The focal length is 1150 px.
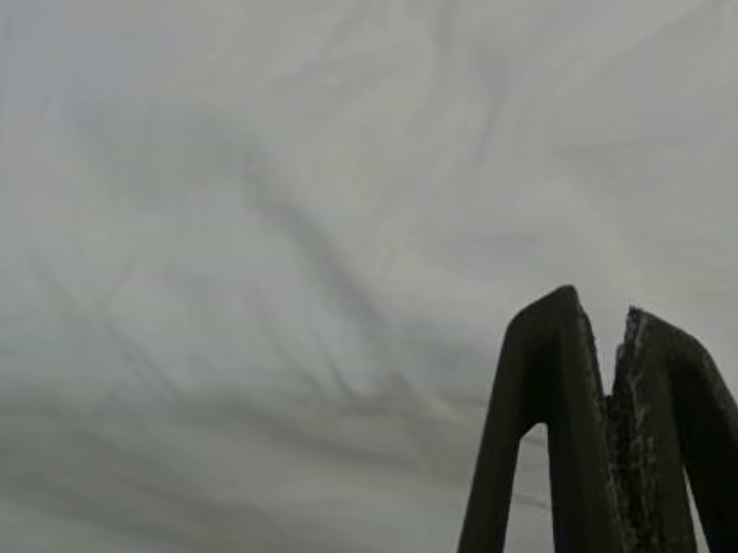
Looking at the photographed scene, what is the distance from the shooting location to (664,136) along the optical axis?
0.318 meters

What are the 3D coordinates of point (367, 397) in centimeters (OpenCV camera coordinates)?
(0.0, 3.3, 30.8)

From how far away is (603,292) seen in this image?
0.302 m

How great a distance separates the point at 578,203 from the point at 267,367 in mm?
95

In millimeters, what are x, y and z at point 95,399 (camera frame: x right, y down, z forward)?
(-72, 34, 320)

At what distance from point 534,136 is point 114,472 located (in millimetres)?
151

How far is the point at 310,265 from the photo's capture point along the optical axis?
31.2cm

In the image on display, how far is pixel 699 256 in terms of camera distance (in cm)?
30.2

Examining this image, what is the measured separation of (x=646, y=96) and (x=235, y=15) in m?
0.126

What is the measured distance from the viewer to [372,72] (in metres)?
0.344

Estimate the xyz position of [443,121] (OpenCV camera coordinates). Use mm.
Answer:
(22, -43, 330)

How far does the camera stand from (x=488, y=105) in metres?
0.332

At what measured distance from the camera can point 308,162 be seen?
32.4 cm

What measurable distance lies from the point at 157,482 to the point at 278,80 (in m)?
0.120

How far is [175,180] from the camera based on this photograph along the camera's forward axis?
32.8 cm

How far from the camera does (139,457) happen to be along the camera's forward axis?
0.328m
